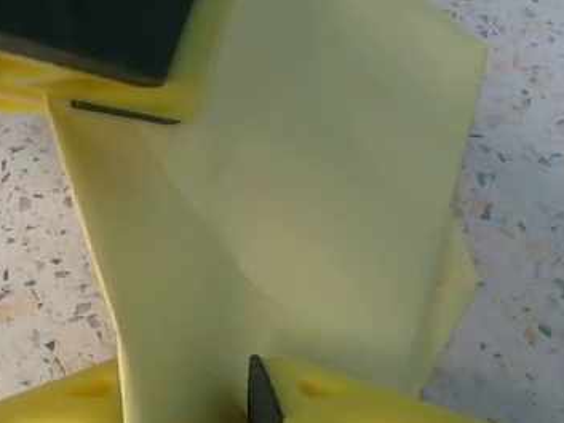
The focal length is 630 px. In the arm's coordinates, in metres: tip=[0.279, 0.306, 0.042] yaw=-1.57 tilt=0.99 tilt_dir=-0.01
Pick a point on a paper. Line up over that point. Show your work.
Paper: pixel (280, 222)
Going straight down, the gripper lands at: (204, 392)
Error right in the picture ≈ 0.017 m
Error up in the picture ≈ 0.040 m
Picture right, in the arm's axes = (cos(yaw), sin(yaw)) = (cos(-1.57), sin(-1.57)) = (0.001, -1.000)
Picture up, in the arm's axes = (-sin(yaw), cos(yaw)) = (1.000, 0.001)
Move = error right × picture right + error up × picture up = 0.017 × (0.001, -1.000) + 0.040 × (1.000, 0.001) = (0.040, -0.017) m
Goal = tip + move = (0.279, 0.306) + (0.040, -0.017) = (0.319, 0.289) m
Distance to move = √(0.040² + (-0.017)²) = 0.043 m
Lined up before moving (within 0.02 m)? 0.043 ≥ 0.02, so no
